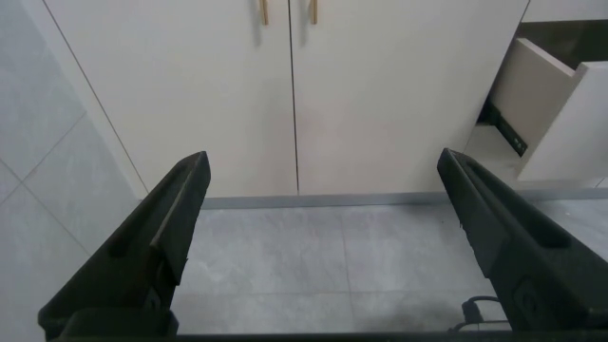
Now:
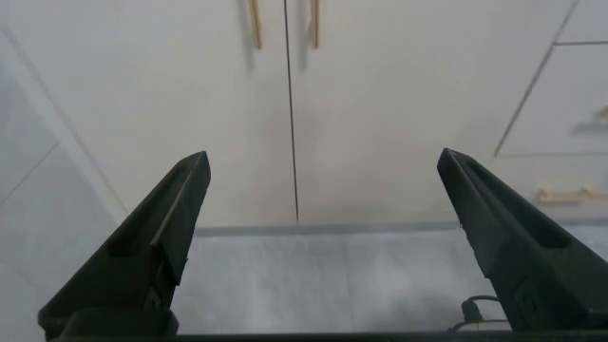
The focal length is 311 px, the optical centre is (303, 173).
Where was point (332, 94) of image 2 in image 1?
[329, 68]
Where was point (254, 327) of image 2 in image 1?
[257, 286]
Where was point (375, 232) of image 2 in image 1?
[369, 206]
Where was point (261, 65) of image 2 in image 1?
[267, 40]
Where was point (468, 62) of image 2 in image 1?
[447, 39]
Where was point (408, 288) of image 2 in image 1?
[398, 254]
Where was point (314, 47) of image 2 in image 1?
[313, 23]
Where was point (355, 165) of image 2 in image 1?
[350, 137]
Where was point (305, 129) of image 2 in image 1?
[305, 101]
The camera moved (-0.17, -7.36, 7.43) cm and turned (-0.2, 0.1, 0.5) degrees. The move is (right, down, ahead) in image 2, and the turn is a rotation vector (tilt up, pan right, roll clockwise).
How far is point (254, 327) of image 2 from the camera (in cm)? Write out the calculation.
Match in image 1: (257, 286)
Lens distortion: small
Corrected for the turn = (257, 286) rotated by (0.2, -0.1, -0.5) degrees = (257, 285)
Shift in y = 285 - 327 = -42 px
Pixels from centre = 285 - 173 = 112 px
Depth = (focal length × move down - pixels from centre × move ahead) / shift = (311 × (-7.36) - 112 × 7.43) / (-42) = (-2288.96 - 832.16) / (-42) = -3121.12 / (-42) = 74.3 cm
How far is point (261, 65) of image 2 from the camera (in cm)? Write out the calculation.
Match in image 1: (267, 40)
Lens distortion: small
Corrected for the turn = (267, 40) rotated by (0.2, -0.1, -0.5) degrees = (265, 39)
Shift in y = 39 - 65 = -26 px
Pixels from centre = 39 - 173 = -134 px
Depth = (focal length × move down - pixels from centre × move ahead) / shift = (311 × (-7.36) - (-134) × 7.43) / (-26) = (-2288.96 - (-995.62)) / (-26) = -1293.34 / (-26) = 49.7 cm
